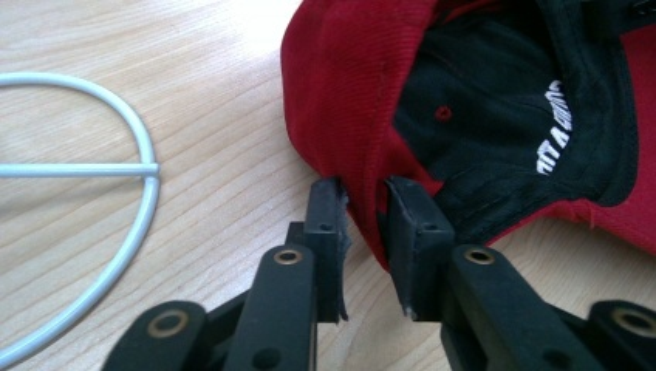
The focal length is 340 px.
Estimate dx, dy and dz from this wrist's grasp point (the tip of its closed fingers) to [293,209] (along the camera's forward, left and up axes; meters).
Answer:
(0.035, 0.025, -0.003)

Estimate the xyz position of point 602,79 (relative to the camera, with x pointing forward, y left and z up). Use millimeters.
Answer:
(183, -151, 58)

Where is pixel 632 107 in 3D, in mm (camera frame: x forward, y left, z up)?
(174, -158, 41)

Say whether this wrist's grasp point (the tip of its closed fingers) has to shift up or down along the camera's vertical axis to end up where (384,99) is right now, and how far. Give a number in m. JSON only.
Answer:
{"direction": "up", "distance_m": 0.027}

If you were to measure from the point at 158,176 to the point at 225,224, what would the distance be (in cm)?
3.9

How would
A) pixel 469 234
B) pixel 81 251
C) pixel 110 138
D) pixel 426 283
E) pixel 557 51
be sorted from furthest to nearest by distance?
pixel 557 51 > pixel 110 138 > pixel 81 251 > pixel 469 234 > pixel 426 283

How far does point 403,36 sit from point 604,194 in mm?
139

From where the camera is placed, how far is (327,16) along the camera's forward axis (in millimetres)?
86

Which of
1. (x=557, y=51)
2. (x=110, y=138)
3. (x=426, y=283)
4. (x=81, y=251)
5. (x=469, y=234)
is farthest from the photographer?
(x=557, y=51)

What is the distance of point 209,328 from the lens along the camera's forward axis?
0.060 meters

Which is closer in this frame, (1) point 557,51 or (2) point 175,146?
(2) point 175,146

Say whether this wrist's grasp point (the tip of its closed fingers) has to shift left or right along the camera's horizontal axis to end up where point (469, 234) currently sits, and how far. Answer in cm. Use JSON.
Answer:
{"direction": "right", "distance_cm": 3.6}

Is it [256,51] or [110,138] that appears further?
[256,51]

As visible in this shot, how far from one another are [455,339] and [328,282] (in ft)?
0.097

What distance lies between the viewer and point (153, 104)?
16.8 centimetres

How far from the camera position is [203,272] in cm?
13.2

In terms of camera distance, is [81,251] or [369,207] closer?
[369,207]

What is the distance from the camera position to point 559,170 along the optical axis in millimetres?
161

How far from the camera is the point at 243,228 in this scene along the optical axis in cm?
14.2

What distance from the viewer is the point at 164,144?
15.8cm

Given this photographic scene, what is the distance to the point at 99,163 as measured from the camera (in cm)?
15.0

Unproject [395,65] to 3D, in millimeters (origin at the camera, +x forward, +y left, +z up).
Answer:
(74, -15, 26)

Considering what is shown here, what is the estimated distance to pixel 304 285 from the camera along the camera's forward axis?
63 millimetres

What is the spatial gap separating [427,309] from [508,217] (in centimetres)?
5.2

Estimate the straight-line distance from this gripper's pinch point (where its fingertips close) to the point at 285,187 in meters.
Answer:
0.049

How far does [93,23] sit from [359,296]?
0.209 meters

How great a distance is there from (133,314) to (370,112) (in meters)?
0.113
